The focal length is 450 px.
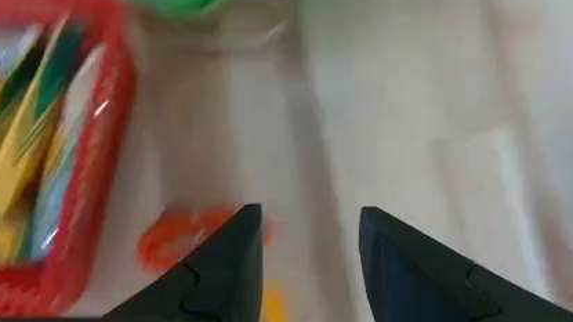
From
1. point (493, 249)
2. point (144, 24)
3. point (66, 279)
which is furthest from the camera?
point (144, 24)

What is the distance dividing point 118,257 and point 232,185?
6.9 centimetres

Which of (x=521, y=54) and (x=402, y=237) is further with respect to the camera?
(x=521, y=54)

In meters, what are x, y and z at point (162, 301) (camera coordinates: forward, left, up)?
(0.062, 0.017, -0.020)

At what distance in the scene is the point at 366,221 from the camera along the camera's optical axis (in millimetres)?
101

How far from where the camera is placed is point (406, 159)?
0.222 meters

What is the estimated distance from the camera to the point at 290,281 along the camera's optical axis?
0.218 metres

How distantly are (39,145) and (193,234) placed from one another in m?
0.080

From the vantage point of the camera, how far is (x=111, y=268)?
22.4 centimetres

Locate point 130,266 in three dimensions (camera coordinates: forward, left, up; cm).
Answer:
(22.4, 7.9, -5.3)

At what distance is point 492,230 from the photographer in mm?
215

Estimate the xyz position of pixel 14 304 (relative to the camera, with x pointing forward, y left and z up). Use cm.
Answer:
(20.0, 12.5, -6.6)

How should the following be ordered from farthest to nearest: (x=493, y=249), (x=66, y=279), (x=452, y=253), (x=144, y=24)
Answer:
(x=144, y=24) > (x=493, y=249) > (x=66, y=279) > (x=452, y=253)

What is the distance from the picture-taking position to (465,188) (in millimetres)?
219

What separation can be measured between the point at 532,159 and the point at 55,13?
0.233 m

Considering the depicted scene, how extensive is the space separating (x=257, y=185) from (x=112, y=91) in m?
0.082

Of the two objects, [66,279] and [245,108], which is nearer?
[66,279]

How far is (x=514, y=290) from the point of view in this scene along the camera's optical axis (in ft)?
0.220

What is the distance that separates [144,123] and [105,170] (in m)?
0.033

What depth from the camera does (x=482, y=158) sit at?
220 mm

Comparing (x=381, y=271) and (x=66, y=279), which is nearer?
(x=381, y=271)

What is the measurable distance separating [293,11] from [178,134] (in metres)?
0.089

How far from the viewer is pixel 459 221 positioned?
0.216 meters
